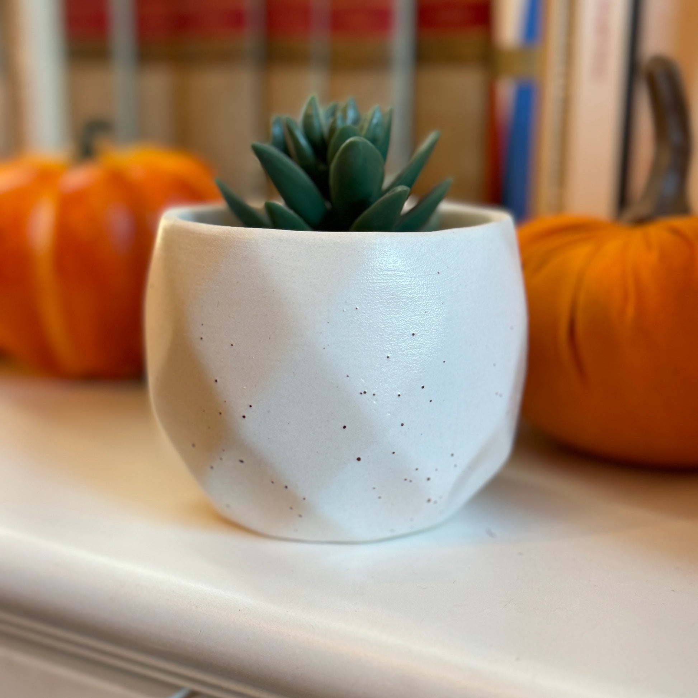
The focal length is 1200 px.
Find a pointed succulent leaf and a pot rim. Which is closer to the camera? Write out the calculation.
Pointed succulent leaf: pixel (355, 179), depth ≈ 27.9 cm
Pot rim: pixel (445, 207), depth ≈ 32.7 cm
Depths: 27.9 < 32.7
Answer: pointed succulent leaf
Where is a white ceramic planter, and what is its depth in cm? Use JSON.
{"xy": [338, 368], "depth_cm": 26.6}
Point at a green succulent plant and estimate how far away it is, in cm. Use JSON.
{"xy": [337, 174], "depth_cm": 27.9}
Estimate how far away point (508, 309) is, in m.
0.286
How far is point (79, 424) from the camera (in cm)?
37.1
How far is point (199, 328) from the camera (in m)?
0.274
